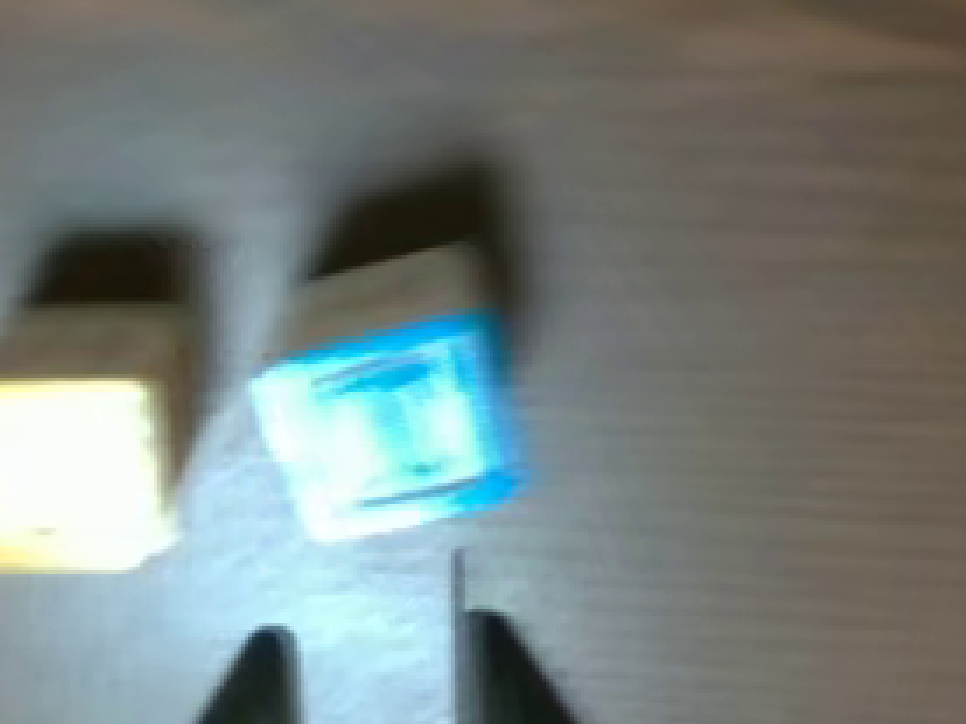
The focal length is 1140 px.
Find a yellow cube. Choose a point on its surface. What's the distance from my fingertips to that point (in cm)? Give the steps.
Where the fingertips would meet: at (350, 719), depth ≈ 9.5 cm
Yellow cube: at (57, 428), depth ≈ 16.4 cm
Ahead = object depth - fingertip depth = 16.4 - 9.5 = 6.9 cm
Right of the fingertips ≈ -4.2 cm
Down from the fingertips ≈ -1.7 cm
Total distance = √(ahead² + right² + down²) = √(6.9² + (-4.2)² + (-1.7)²) = 8.3 cm
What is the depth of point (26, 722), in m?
0.220
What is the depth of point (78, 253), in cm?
18.5
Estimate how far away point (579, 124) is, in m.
0.173
